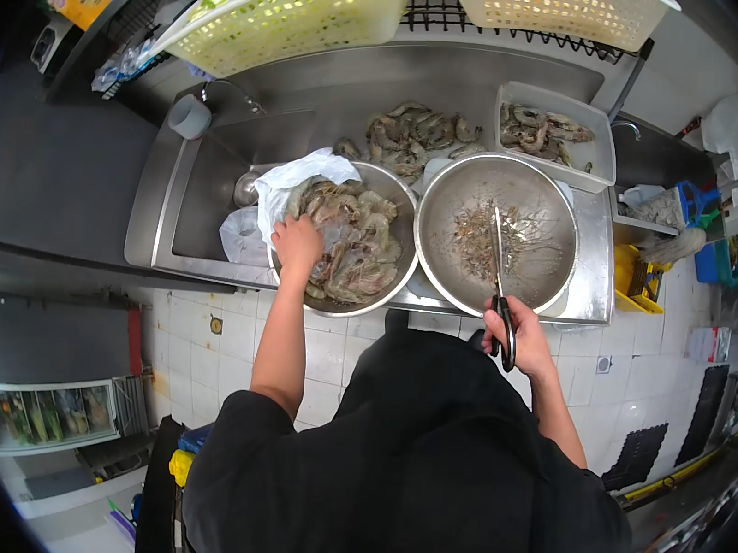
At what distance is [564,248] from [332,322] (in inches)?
50.60

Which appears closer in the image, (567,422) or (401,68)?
(567,422)

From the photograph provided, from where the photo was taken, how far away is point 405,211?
61.2 cm

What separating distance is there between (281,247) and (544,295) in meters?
0.513

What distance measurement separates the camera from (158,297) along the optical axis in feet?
6.410

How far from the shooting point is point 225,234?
1.023 meters

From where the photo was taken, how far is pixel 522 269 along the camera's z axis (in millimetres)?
579

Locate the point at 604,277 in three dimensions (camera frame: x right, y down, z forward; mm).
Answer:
(602, 9, 542)

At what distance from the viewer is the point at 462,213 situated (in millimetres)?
613

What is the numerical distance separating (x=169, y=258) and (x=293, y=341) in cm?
74.7

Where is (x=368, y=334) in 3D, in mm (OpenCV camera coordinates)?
(-2, 313, 1507)

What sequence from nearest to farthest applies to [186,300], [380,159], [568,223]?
[568,223], [380,159], [186,300]

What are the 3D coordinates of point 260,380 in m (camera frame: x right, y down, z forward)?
(-0.170, 0.162, 0.399)

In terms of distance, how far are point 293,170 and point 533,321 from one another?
0.533m

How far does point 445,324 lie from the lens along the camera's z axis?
140.5 centimetres

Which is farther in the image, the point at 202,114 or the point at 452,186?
the point at 202,114

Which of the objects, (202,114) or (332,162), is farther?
(202,114)

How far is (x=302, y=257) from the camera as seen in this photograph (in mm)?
480

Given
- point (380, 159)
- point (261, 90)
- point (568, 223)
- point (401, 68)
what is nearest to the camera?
point (568, 223)

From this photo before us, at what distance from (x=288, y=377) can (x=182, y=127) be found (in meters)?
0.998

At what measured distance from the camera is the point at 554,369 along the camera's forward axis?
0.336 meters

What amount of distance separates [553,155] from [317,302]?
0.691m

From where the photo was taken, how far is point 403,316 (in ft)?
4.748
